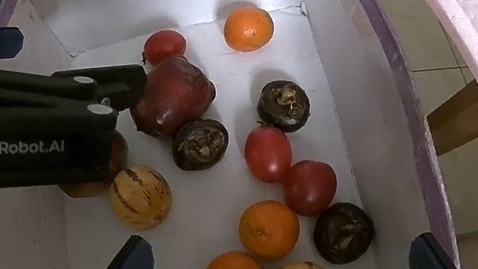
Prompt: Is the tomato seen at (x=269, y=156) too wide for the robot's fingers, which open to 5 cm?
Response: no

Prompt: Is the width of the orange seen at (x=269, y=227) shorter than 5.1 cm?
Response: yes

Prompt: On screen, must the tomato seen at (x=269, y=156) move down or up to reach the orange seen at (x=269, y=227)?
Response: down

